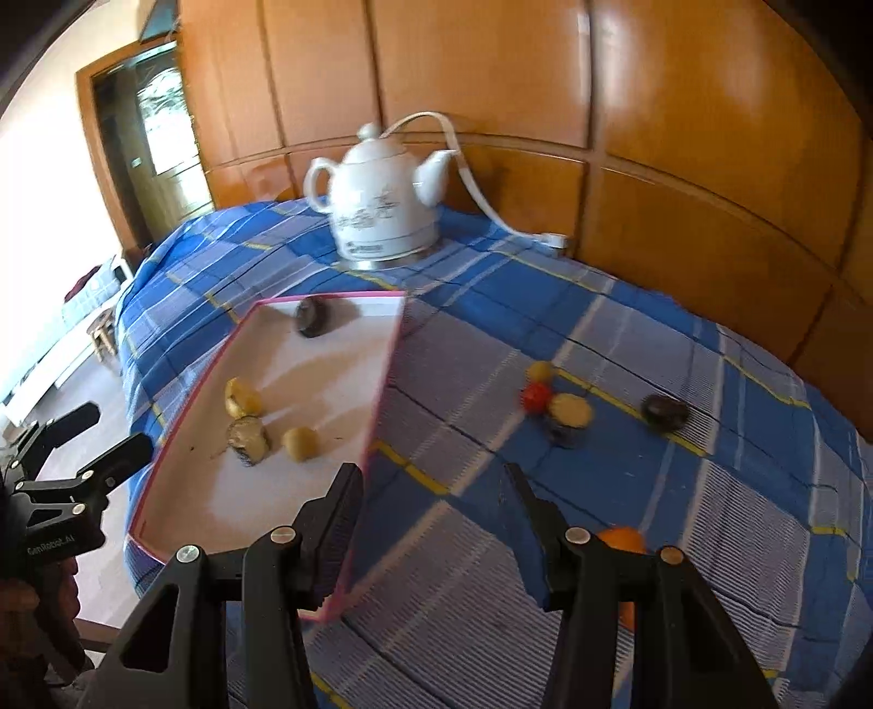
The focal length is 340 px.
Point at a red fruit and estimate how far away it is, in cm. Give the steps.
Position in the image: (534, 395)
Endpoints: (528, 413), (541, 382)
Apparent size = √((541 - 528)² + (413 - 382)²) = 34 px
Real size ≈ 2.7 cm
Distance = focal length · real size / apparent size = 340 · 2.7 / 34 = 27.0 cm
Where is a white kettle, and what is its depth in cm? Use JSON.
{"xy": [383, 198], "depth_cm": 36.5}
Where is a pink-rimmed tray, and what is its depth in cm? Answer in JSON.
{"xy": [326, 382], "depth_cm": 29.5}
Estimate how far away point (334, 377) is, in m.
0.299
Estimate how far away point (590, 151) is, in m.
0.329
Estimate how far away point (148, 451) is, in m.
0.132
